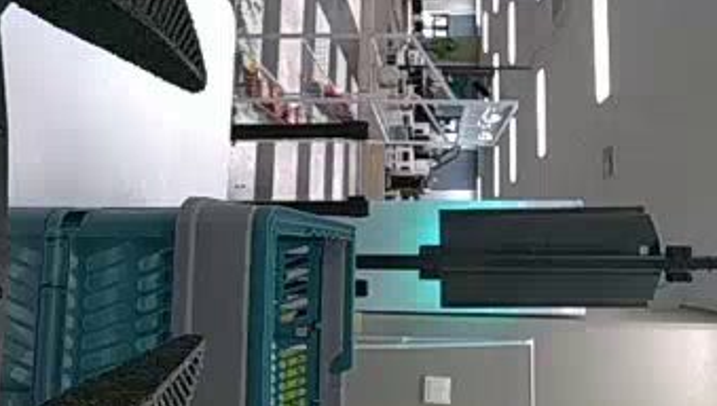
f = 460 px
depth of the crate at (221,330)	0.29 m
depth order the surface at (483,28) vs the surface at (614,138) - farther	The surface at (483,28)
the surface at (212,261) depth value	0.30 m
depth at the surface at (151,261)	0.33 m
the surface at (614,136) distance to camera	3.86 m
